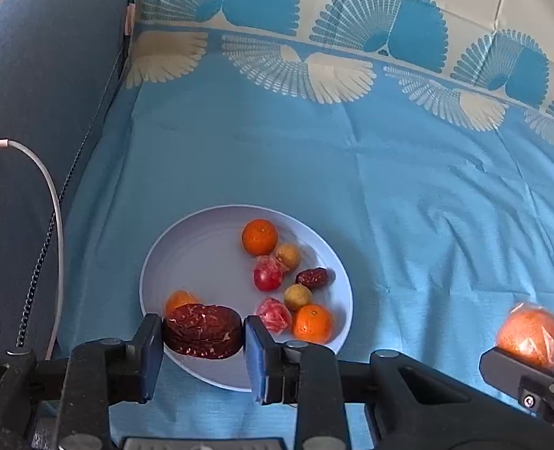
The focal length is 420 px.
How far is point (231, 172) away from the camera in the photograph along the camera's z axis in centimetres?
50.0

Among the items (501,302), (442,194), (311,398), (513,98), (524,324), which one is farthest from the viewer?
(513,98)

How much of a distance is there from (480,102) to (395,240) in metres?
0.461

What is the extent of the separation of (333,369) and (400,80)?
2.382 ft

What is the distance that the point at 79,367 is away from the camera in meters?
0.082

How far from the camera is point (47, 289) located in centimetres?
31.7

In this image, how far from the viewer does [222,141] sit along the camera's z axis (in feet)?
1.747

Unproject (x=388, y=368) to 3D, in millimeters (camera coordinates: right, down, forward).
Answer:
(29, 35, 96)

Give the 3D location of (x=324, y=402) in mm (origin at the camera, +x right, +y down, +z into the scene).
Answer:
(11, 35, 78)

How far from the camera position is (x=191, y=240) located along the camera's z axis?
0.411 metres

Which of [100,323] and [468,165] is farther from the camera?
[468,165]

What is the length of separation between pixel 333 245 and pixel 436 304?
0.448 ft

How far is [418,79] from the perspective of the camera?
0.733m

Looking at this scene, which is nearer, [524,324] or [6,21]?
[524,324]

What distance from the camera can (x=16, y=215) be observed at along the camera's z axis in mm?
279

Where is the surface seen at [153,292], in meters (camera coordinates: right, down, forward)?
(-0.111, 0.062, 0.361)

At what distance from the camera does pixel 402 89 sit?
0.702 meters

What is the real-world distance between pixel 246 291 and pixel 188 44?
46.3 centimetres

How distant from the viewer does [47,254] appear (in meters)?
0.334

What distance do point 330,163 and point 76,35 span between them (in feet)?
1.209

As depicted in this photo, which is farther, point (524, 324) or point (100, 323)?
point (100, 323)

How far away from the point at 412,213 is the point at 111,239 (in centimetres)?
36.7

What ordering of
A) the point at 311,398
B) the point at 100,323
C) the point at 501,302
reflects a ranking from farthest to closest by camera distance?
1. the point at 501,302
2. the point at 100,323
3. the point at 311,398
